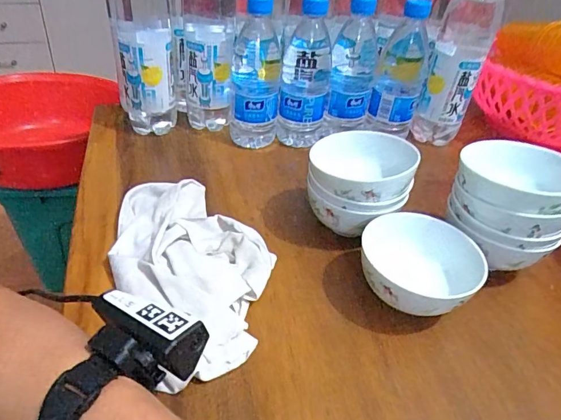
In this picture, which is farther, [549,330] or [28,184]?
[28,184]

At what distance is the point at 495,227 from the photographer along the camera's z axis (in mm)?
385

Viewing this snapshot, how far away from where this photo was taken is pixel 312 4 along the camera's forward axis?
0.53 m

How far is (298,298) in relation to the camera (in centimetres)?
38.5

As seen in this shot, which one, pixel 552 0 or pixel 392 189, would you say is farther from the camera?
pixel 552 0

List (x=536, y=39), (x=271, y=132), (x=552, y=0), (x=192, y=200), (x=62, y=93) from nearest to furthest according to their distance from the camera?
(x=192, y=200) → (x=271, y=132) → (x=536, y=39) → (x=62, y=93) → (x=552, y=0)

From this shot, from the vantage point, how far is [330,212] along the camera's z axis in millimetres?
416

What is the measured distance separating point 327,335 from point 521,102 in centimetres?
45.0

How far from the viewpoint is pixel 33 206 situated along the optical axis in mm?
759

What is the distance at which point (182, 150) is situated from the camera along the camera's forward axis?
1.833ft

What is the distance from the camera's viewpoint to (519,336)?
1.234ft

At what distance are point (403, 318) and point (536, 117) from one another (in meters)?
0.39

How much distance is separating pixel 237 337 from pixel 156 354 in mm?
111

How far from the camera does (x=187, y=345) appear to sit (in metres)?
0.24

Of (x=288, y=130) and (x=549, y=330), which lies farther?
(x=288, y=130)

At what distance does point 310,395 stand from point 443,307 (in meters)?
0.12

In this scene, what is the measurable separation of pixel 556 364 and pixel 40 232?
0.83 m

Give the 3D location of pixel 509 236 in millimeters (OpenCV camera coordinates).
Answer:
(190, 22, 381)

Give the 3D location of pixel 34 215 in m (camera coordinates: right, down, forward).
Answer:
(-0.449, 0.010, 0.780)

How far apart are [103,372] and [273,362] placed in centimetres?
14.0

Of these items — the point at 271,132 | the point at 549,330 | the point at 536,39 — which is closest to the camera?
the point at 549,330

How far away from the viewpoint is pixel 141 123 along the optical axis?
1.963 feet

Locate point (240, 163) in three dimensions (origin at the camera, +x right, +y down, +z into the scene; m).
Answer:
(-0.051, -0.059, 0.557)
